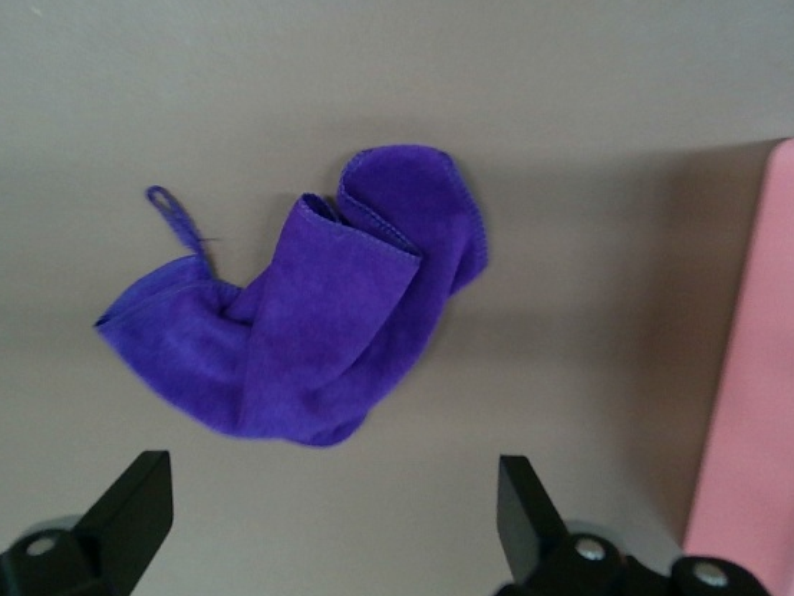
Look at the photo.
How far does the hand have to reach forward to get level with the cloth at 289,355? 14.3 cm.
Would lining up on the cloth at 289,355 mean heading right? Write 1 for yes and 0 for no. 0
